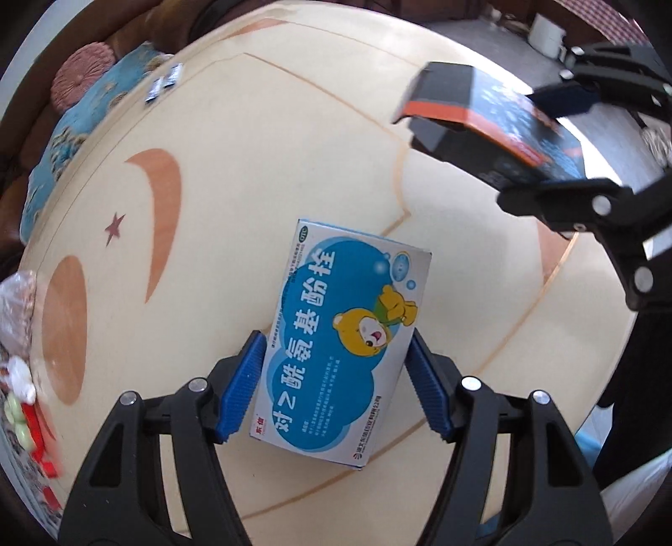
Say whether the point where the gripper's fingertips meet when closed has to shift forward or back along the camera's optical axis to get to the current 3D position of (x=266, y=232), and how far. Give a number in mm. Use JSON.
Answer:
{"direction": "forward", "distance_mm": 45}

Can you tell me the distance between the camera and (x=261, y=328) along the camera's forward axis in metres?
0.161

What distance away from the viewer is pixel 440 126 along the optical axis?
0.086 meters

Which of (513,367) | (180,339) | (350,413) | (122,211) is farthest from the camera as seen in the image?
(122,211)

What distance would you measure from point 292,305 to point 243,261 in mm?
83

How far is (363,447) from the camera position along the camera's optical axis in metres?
0.100

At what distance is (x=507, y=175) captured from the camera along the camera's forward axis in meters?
0.088

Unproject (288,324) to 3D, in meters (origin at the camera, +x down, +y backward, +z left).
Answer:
(0.023, -0.108, 0.020)

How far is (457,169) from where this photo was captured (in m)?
0.169

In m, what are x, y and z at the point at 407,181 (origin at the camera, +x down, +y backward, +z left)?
(-0.063, -0.171, -0.050)

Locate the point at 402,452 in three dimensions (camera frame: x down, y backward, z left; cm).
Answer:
(11.6, -13.1, -4.3)

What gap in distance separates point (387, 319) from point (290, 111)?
203 millimetres

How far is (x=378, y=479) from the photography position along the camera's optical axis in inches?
5.05

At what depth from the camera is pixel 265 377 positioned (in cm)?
10.7

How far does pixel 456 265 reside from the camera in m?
0.154

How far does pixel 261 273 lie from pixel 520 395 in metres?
0.200

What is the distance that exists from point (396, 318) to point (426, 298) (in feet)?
0.187

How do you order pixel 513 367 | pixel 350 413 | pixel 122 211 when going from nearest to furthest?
pixel 350 413 < pixel 513 367 < pixel 122 211

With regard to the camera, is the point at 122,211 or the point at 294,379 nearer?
the point at 294,379

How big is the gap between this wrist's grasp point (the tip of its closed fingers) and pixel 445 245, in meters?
0.092

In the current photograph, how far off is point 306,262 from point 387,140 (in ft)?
0.435

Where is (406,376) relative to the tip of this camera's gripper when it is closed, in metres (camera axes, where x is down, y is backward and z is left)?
(0.029, -0.013, -0.043)

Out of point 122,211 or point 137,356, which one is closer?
point 137,356

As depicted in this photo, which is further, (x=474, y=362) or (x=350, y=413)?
(x=474, y=362)

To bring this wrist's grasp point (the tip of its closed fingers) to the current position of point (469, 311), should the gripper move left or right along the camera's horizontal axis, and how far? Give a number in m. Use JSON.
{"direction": "right", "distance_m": 0.084}

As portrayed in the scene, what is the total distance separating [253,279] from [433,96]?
0.495ft

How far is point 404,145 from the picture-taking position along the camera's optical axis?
179mm
